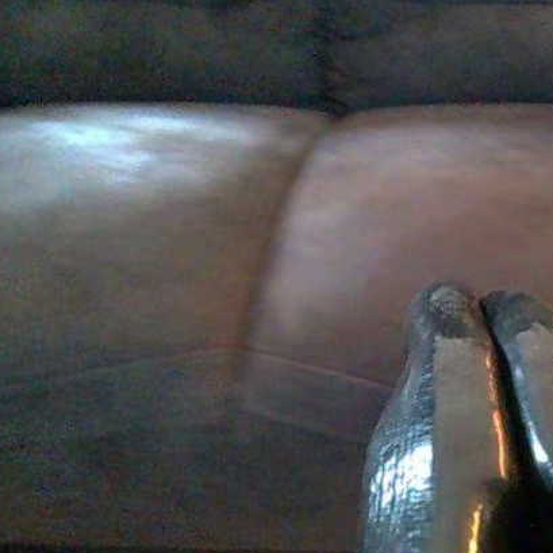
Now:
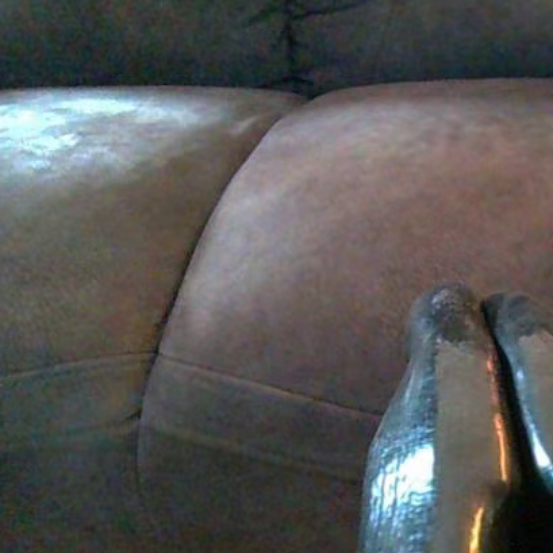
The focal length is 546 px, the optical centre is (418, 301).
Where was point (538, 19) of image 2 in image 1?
[552, 49]
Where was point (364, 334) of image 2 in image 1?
hidden
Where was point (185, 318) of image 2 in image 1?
[268, 316]
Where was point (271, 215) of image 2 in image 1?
[335, 228]
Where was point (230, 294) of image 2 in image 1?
[307, 296]
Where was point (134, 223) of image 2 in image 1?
[214, 233]
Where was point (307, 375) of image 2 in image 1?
[379, 365]
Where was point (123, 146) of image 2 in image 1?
[192, 164]
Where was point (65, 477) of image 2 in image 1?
[164, 453]
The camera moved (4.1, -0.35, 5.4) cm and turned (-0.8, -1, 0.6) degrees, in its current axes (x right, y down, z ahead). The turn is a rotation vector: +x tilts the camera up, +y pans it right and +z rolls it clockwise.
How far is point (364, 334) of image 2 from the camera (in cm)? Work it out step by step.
In image 1: hidden, so can't triangulate
Depth by eye ≈ 29.3 cm
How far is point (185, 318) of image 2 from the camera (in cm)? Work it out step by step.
In image 1: (268, 316)
Lens distortion: small
Corrected for the turn = (268, 316) rotated by (0.8, 1, -0.6) degrees = (278, 310)
Disparity in x = 278 - 185 = 93 px
Pixels from centre = 278 - 418 = -140 px
Depth = (focal length * move right - pixels from centre * move ahead) / disparity = (546 * 4.1 - (-140) * 5.4) / 93 = (2238.6 - (-756)) / 93 = 2994.6 / 93 = 32.2 cm
